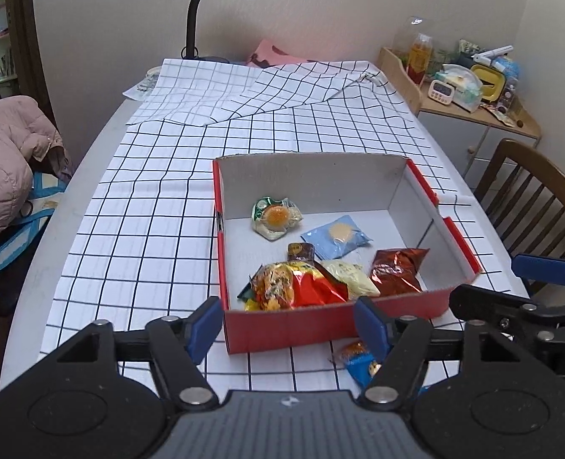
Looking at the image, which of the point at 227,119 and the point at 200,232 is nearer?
the point at 200,232

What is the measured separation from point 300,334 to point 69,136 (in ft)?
4.212

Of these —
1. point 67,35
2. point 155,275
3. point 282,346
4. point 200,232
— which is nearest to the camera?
point 282,346

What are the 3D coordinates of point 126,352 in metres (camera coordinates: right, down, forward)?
(-0.049, 0.039, 0.085)

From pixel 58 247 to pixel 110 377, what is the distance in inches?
17.34

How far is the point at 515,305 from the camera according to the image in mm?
110

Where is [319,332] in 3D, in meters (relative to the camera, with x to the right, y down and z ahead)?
(0.037, 0.106, 0.313)

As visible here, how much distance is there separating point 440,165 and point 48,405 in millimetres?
731

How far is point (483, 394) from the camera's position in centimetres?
5.2

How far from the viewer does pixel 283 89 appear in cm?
77.4

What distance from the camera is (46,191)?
0.814 meters

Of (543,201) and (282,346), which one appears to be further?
(543,201)

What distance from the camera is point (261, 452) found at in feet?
0.147

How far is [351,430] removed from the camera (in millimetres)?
50

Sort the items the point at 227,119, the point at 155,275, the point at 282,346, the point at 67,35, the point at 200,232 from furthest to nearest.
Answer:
the point at 67,35, the point at 227,119, the point at 200,232, the point at 155,275, the point at 282,346

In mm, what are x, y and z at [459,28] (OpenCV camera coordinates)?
(661, -756, 870)

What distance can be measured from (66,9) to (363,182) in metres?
1.132

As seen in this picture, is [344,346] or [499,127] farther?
[499,127]

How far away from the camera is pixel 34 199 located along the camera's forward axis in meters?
0.782

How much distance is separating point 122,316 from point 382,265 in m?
0.323

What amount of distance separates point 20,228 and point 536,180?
1.659 metres

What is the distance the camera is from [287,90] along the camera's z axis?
0.775 m

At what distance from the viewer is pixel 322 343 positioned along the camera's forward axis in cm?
34.8
